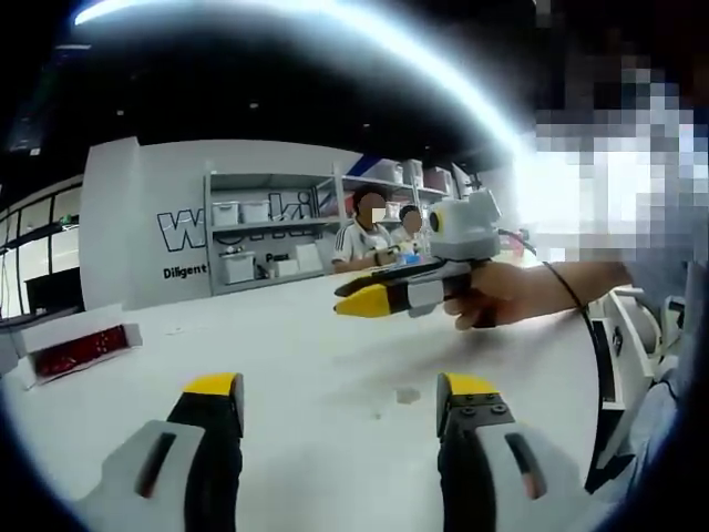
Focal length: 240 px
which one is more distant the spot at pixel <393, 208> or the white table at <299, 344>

spot at pixel <393, 208>

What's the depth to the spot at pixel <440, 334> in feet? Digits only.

1.0

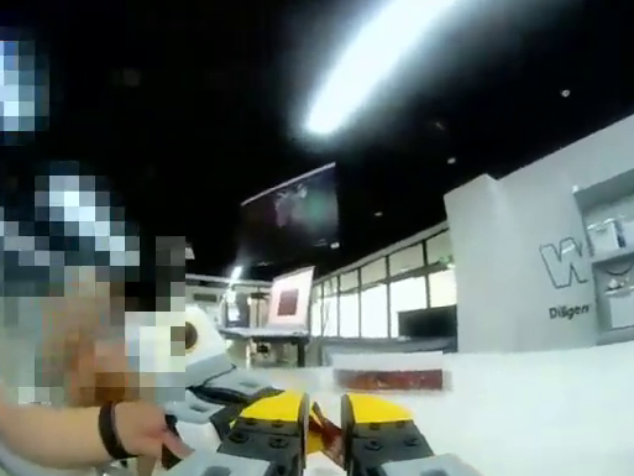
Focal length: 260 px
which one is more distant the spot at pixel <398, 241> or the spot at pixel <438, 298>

spot at pixel <398, 241>

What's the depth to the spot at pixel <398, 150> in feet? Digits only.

8.4

